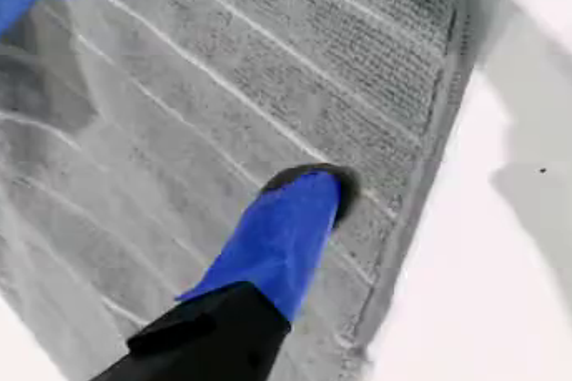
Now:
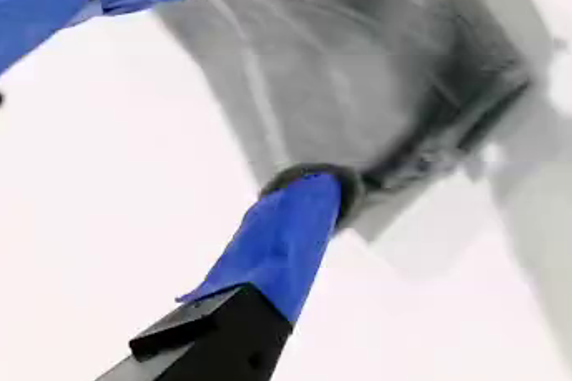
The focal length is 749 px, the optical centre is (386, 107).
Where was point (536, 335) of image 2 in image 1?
out of view
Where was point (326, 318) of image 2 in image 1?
out of view
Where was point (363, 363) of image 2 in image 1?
out of view
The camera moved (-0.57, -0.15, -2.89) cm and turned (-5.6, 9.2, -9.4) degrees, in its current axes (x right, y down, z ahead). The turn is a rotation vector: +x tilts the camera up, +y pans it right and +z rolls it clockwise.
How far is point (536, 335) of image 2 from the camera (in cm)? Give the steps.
In image 1: out of view, so can't triangulate
Depth: about 21.7 cm
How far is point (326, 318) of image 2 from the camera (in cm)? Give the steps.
In image 1: out of view, so can't triangulate
Depth: about 26.5 cm
